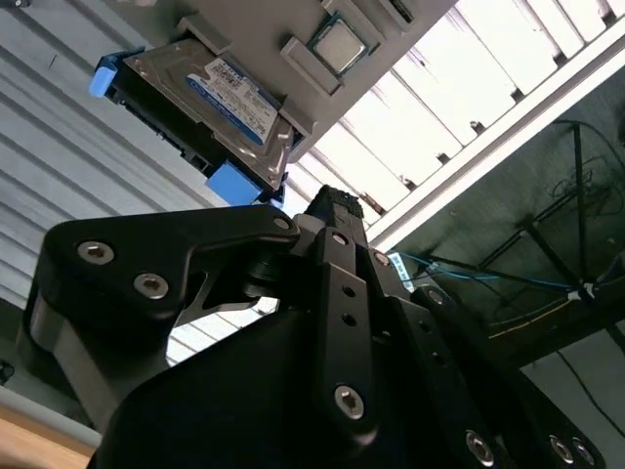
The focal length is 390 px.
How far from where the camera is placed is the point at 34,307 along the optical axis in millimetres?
76

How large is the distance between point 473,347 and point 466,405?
0.103 feet

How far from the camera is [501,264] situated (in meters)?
1.407

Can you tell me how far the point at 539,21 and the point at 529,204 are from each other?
114.1cm

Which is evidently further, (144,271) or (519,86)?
(519,86)

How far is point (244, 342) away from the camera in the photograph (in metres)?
0.075

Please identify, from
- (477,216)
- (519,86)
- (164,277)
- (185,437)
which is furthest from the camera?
(477,216)

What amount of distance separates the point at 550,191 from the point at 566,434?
1409 millimetres

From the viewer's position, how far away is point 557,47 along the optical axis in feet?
1.035

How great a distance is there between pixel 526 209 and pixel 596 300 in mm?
380

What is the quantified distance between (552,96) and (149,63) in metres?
0.324

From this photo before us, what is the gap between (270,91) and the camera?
1.093 ft

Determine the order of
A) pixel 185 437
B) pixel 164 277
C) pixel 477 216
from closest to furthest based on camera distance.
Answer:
pixel 185 437 < pixel 164 277 < pixel 477 216

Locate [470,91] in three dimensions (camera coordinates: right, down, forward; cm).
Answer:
(13.9, -12.3, 33.5)

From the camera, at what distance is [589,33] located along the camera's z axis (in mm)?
307

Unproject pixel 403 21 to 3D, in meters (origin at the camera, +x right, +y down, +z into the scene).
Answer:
(0.068, -0.155, 0.282)

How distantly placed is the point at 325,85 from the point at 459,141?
0.137 meters

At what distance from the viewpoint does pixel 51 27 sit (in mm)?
323

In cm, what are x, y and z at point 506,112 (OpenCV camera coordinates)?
(17.6, -10.8, 34.5)

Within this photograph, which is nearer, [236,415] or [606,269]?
[236,415]

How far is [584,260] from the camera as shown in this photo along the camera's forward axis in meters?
1.066

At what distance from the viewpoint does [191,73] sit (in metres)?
0.234

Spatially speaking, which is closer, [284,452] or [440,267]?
[284,452]
